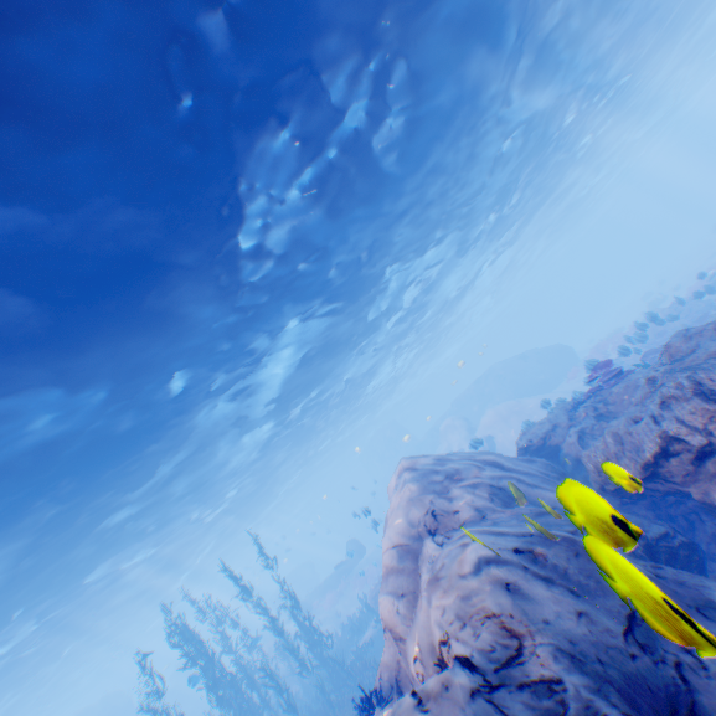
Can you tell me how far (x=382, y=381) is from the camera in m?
39.8

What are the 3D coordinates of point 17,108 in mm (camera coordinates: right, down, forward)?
(-4765, -3496, 5641)

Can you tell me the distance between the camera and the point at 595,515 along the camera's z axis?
7.63 feet

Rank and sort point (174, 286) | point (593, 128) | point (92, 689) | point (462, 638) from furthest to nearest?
point (92, 689) → point (593, 128) → point (174, 286) → point (462, 638)

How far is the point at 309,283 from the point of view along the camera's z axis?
49.3 ft

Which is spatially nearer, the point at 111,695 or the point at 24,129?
the point at 24,129

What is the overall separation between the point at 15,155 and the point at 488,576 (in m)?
8.68

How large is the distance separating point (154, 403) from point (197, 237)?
6638mm

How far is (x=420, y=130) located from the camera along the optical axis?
12934 millimetres

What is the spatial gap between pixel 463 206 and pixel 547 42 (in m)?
7.19

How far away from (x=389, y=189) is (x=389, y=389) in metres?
33.2

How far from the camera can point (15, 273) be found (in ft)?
23.7

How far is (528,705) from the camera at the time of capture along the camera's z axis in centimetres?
310

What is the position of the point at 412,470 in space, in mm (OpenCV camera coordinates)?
(1332, 2743, 9600)

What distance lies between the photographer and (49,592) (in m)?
18.7

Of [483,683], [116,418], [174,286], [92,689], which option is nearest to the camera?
[483,683]

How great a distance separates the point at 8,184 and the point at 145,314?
4325 mm

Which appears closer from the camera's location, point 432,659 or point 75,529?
point 432,659

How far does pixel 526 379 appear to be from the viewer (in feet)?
125

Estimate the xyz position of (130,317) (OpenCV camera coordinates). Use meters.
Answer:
(-5.63, -1.01, 9.92)

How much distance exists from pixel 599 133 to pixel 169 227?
110ft

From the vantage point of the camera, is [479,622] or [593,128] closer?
[479,622]

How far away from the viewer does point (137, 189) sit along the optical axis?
768cm
